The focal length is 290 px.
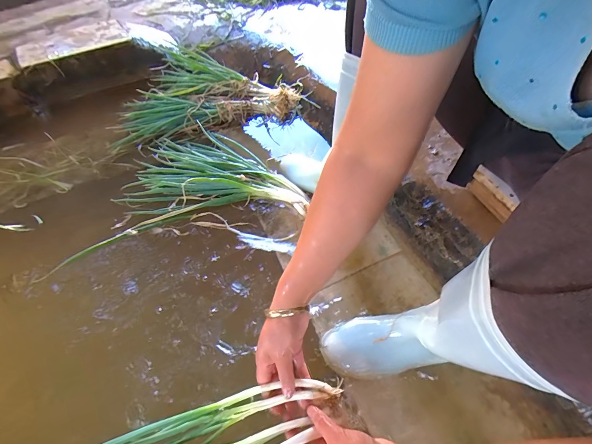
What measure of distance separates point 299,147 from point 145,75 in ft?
1.91

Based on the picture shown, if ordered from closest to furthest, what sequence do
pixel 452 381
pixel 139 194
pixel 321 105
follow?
pixel 452 381 → pixel 139 194 → pixel 321 105

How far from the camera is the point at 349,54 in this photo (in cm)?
44.9

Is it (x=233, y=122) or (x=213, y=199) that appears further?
(x=233, y=122)

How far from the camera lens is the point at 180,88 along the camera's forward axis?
2.874 ft

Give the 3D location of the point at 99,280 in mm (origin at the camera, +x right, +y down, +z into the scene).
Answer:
(-363, 108, 543)

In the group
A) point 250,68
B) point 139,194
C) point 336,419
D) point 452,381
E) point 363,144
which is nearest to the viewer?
point 363,144

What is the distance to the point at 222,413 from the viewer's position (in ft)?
1.32

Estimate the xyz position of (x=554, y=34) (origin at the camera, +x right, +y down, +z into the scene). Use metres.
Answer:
(0.154, -0.112, 0.175)

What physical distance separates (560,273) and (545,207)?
0.139ft

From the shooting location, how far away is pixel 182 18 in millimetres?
1127

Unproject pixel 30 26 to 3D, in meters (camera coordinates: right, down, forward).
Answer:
(-0.986, -0.726, 1.089)

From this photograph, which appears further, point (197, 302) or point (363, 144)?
point (197, 302)

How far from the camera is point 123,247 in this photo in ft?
1.90

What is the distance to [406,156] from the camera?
302 mm

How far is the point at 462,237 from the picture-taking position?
543 mm

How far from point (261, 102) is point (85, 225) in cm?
53.5

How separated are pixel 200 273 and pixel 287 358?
0.24 meters

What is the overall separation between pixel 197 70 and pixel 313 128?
429 millimetres

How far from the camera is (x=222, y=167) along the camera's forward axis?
66.4 cm

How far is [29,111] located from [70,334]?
75.5 centimetres

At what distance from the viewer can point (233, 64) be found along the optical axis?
0.97 metres
